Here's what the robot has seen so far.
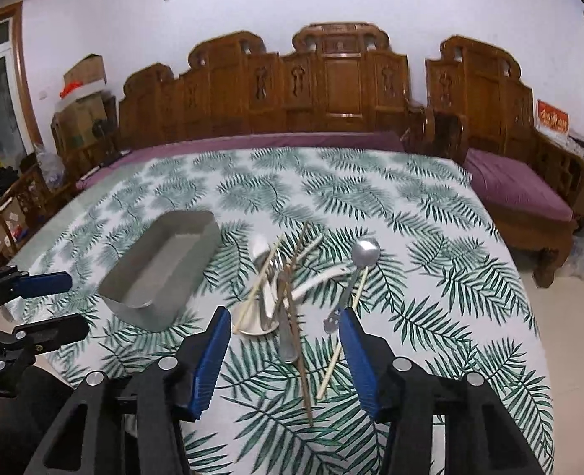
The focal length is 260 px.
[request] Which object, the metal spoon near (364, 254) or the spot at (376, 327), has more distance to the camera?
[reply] metal spoon near (364, 254)
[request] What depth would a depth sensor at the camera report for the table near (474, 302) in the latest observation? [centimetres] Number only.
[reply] 27.9
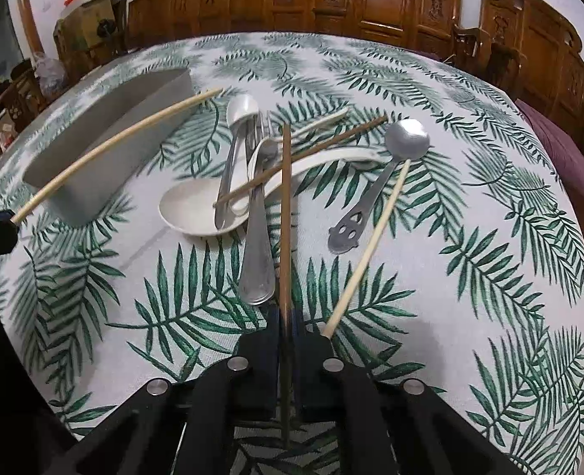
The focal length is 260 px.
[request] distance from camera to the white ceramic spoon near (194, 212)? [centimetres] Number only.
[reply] 16.3
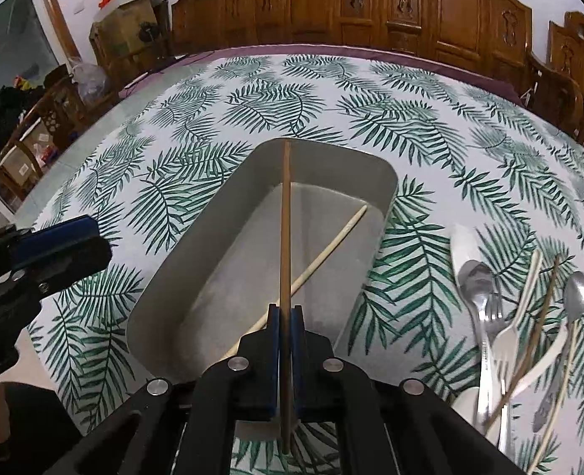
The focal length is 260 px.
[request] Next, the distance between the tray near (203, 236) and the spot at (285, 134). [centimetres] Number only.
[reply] 19.5
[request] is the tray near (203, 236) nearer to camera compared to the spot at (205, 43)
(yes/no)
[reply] yes
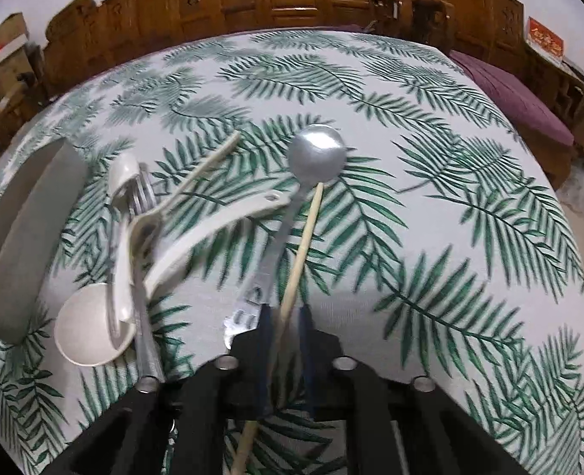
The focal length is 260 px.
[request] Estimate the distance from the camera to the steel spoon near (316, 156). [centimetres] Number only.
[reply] 16.9
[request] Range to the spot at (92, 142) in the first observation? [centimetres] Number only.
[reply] 147.8
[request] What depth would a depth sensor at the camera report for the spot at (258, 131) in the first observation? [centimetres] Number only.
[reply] 141.5
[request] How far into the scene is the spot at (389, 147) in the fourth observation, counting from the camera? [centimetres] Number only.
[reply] 19.7
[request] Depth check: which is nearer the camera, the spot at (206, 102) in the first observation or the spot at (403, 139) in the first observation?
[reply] spot at (403, 139) in the first observation
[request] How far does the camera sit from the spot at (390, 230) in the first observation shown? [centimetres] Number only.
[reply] 41.8
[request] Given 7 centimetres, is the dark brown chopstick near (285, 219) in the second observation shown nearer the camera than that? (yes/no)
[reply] no
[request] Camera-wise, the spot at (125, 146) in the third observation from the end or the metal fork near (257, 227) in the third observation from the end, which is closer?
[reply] metal fork near (257, 227) in the third observation from the end
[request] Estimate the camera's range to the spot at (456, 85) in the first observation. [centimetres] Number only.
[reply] 99.1
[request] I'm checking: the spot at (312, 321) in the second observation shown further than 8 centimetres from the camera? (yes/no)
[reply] yes
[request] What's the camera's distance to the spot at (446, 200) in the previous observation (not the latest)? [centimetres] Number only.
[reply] 22.5
